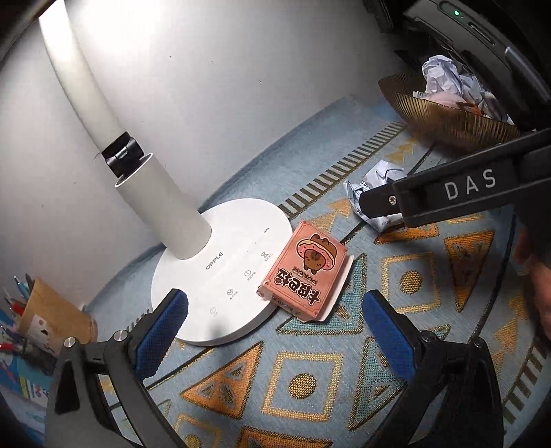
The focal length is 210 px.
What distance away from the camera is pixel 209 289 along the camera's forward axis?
6.43 inches

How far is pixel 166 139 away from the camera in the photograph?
0.670 feet

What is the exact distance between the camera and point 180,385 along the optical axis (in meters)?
0.125

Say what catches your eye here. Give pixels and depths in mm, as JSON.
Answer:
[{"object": "white lamp", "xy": [220, 276], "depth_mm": 168}, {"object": "pink box", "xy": [307, 272], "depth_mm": 129}]

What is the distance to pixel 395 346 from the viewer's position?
0.221 ft

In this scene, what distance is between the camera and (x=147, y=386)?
129 mm

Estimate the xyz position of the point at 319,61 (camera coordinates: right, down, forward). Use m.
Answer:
(0.070, -0.257, 0.243)

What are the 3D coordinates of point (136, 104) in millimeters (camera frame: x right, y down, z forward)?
(-149, -138, 166)

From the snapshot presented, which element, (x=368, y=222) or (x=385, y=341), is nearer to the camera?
(x=385, y=341)

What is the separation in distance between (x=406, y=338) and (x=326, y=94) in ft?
1.105

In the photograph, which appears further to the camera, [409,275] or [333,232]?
[333,232]

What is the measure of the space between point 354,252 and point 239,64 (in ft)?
0.813

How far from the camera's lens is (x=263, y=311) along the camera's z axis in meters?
0.136

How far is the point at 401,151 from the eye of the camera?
21.7 cm

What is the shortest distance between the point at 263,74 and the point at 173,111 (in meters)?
0.124

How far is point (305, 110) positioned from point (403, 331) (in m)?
0.302

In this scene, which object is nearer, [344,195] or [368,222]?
[368,222]

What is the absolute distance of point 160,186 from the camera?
157 millimetres
